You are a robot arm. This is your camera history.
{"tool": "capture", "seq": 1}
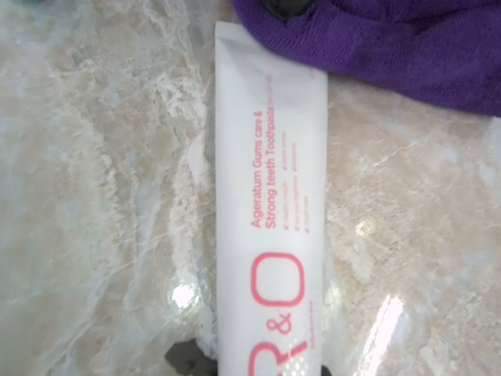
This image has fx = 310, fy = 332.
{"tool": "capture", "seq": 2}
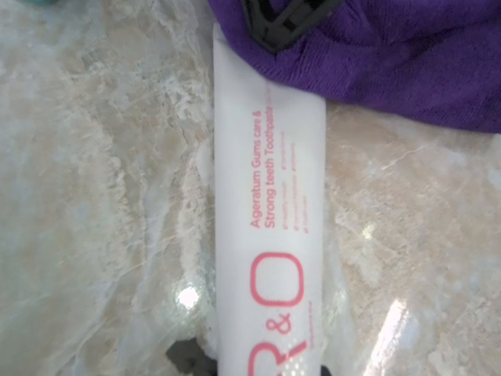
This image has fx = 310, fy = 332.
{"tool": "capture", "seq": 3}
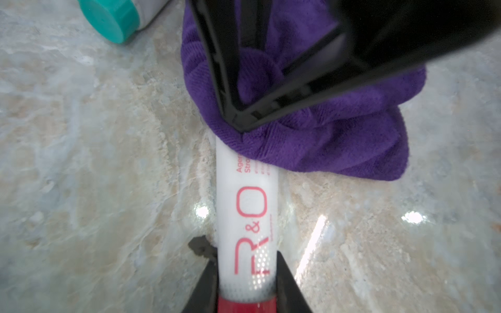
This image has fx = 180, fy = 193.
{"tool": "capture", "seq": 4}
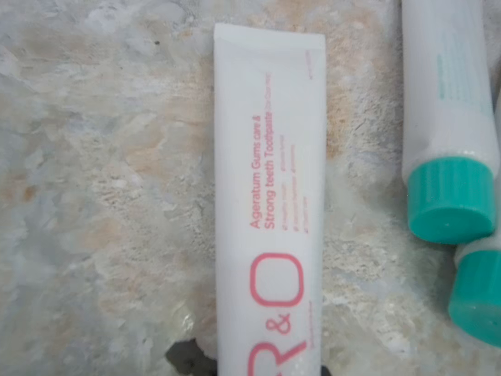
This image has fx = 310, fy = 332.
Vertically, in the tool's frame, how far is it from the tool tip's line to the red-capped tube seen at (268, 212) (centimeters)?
4.6 centimetres up.
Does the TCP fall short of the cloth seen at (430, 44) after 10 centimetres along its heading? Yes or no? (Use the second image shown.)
No.
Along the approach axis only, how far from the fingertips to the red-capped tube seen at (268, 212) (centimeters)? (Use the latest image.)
About 1.5 centimetres.
